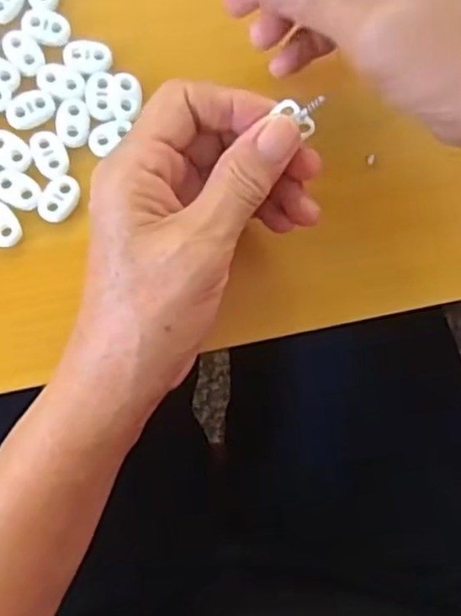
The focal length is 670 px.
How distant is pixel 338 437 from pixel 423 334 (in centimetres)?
8.3

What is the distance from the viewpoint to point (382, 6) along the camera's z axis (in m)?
0.262

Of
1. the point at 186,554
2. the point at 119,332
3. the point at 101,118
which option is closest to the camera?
the point at 119,332

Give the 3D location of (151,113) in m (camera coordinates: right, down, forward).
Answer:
(-0.030, -0.073, 0.256)

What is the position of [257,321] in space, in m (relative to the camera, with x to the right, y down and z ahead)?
(0.013, 0.007, 0.337)

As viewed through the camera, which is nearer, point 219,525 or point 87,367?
point 87,367

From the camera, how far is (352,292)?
345mm

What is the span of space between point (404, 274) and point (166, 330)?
0.484 ft

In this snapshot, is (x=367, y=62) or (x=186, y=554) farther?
(x=186, y=554)

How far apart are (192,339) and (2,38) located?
6.88 inches

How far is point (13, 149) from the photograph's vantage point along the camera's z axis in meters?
0.307

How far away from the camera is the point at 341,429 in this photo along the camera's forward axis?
0.416 meters

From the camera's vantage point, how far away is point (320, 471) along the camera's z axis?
0.412 metres

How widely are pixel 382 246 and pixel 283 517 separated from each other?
17.6 cm

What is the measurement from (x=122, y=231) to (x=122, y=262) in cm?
1.2

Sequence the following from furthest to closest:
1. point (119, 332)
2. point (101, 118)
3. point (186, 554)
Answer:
point (186, 554) → point (101, 118) → point (119, 332)

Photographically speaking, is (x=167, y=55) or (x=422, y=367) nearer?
(x=167, y=55)

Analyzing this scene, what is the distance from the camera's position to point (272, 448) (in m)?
0.417

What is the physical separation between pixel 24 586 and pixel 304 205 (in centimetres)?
18.9

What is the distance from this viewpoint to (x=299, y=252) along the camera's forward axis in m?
0.341

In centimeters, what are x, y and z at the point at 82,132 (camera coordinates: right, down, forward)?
(-7.0, -8.2, 31.5)

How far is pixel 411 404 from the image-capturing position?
416 mm

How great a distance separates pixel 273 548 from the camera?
400 mm
